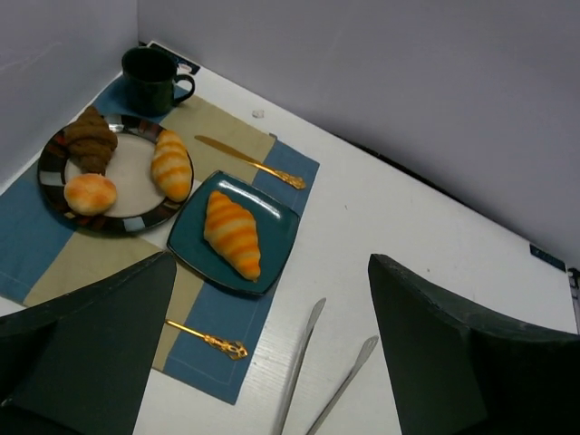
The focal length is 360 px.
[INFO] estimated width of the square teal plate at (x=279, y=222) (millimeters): 185
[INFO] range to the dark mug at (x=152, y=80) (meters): 0.63
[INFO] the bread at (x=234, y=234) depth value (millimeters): 536
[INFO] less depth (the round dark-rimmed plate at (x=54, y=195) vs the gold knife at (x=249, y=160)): round dark-rimmed plate
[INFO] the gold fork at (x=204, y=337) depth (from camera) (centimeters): 50
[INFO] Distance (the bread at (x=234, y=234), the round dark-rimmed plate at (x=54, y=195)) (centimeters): 26
